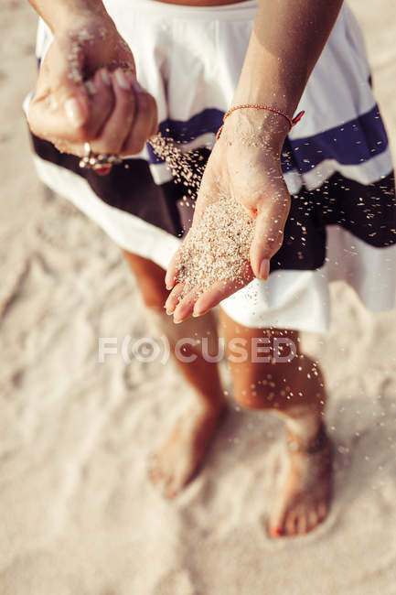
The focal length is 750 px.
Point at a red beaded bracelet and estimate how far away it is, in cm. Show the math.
Location: (262, 107)
Opposite edges: (224, 114), (305, 113)
Size in the image = sqrt((305 - 224)^2 + (114 - 113)^2) = 81 px
Real size ≈ 7.0 cm
Distance from the camera = focal length * real size / size in the image = 750 * 7.0 / 81 = 64.8 cm
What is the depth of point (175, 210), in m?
0.75
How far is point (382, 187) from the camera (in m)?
0.70
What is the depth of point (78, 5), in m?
0.64
